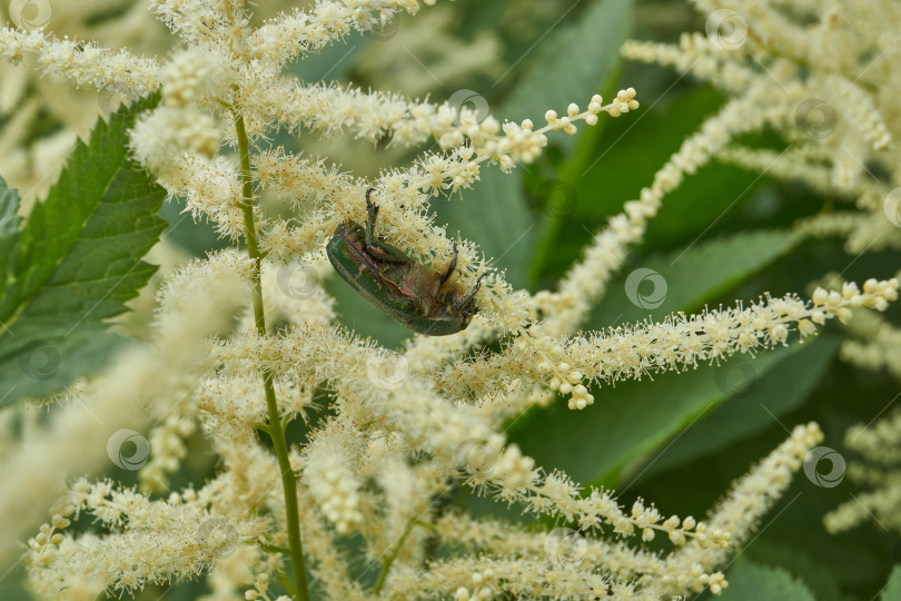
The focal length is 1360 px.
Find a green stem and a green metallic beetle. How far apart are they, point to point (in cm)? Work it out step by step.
Green stem: at (392, 557), depth: about 15.3 cm
Green metallic beetle: at (401, 279), depth: about 13.8 cm
Offset in the image plane: about 3.1 cm
Depth offset = 15.3 - 13.8 = 1.5 cm
Distance = sqrt(offset in the image plane^2 + depth offset^2) = sqrt(3.1^2 + 1.5^2) = 3.4 cm
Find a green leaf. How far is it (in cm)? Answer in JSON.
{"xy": [667, 391], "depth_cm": 17.3}
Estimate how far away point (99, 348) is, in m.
0.110
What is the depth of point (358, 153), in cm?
23.1
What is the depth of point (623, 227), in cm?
17.3
